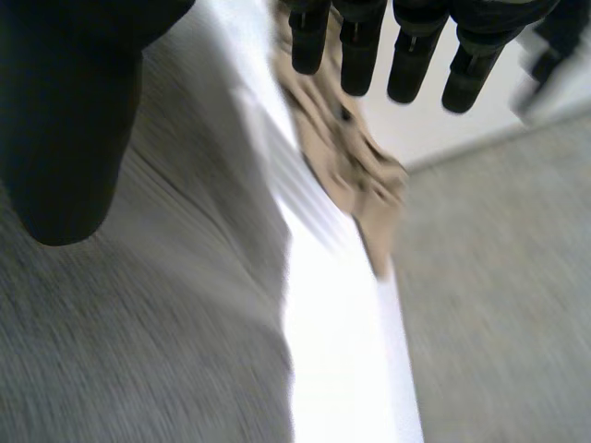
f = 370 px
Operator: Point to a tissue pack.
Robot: Not found
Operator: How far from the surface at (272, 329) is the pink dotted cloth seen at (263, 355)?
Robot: No pink dotted cloth in view
